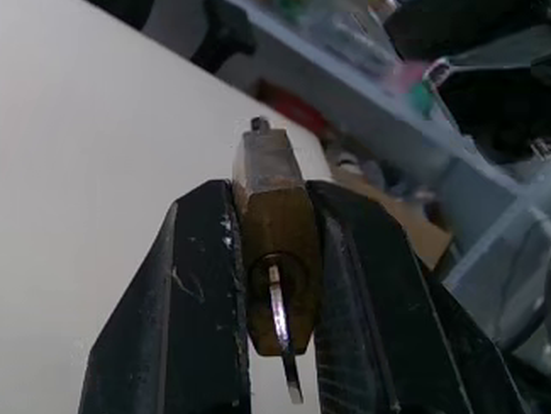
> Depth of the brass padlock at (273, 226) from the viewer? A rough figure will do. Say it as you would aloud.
nine centimetres
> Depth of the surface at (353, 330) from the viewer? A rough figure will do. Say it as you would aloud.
seven centimetres
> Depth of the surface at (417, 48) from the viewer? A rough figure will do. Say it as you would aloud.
seventeen centimetres
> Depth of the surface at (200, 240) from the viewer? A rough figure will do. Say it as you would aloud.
eight centimetres
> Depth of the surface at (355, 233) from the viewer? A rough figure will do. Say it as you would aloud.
eight centimetres
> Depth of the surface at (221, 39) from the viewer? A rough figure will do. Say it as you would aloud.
ninety-nine centimetres
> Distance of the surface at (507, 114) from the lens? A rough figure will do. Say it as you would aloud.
seventeen centimetres
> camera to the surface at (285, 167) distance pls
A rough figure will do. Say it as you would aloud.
ten centimetres
